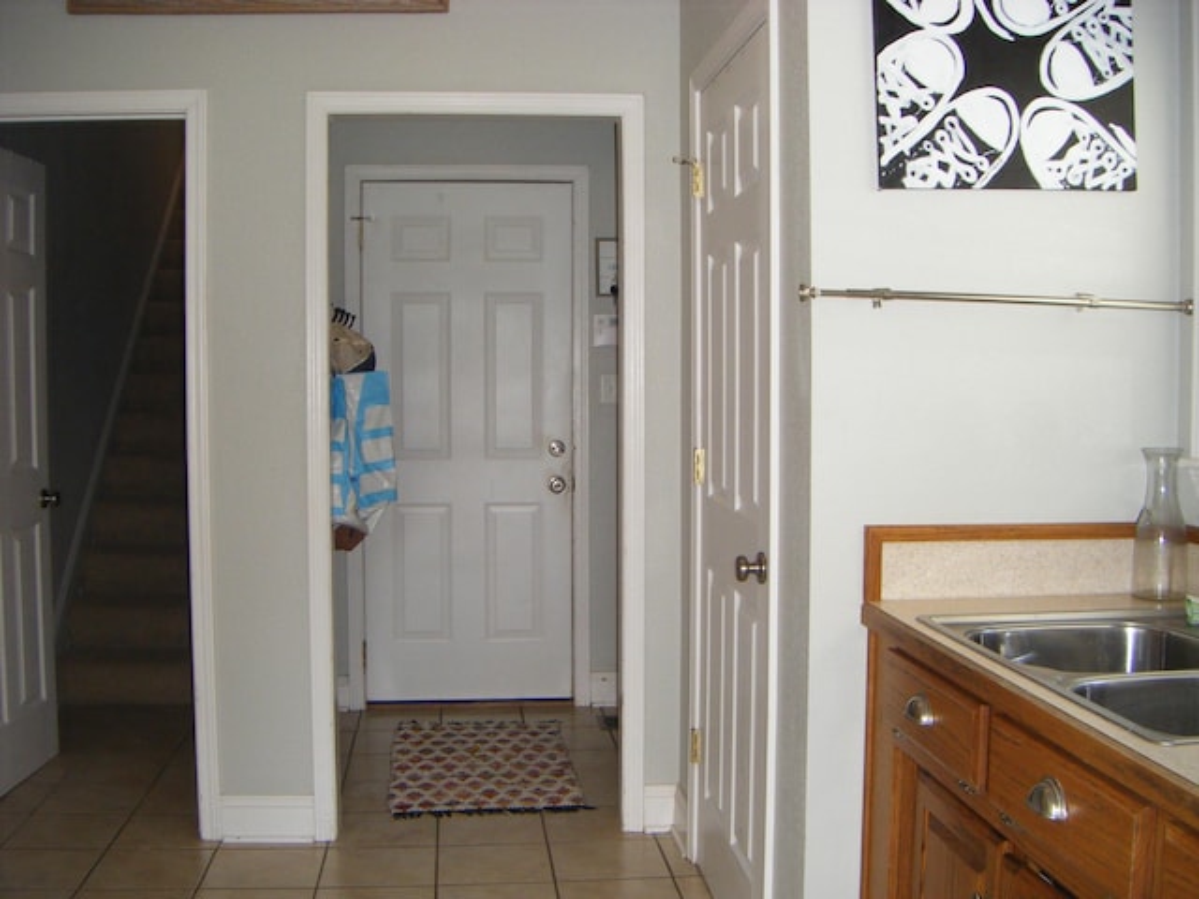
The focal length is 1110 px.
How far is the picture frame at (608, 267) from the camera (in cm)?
434.0
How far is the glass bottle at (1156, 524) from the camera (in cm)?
202.0
